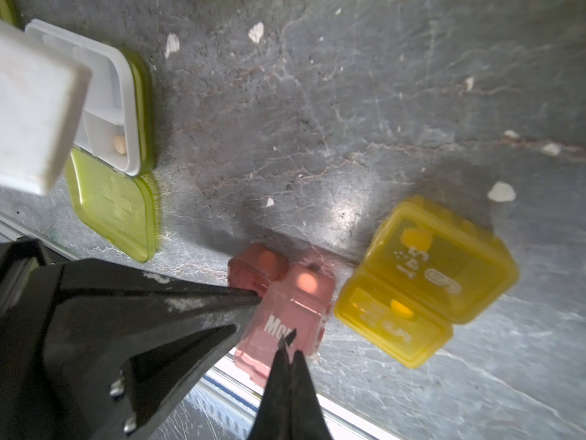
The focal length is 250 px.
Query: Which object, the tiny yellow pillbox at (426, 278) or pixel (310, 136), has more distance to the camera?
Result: pixel (310, 136)
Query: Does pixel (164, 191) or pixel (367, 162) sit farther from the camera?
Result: pixel (164, 191)
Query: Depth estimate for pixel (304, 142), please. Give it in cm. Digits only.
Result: 11.6
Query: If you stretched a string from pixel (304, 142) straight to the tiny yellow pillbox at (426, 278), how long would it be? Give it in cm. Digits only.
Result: 7.4
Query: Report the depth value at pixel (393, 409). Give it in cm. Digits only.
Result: 15.2
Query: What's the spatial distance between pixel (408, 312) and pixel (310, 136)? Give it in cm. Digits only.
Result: 8.1
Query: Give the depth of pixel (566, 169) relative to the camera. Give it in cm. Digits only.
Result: 8.0
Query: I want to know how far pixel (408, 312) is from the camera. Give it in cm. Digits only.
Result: 9.6
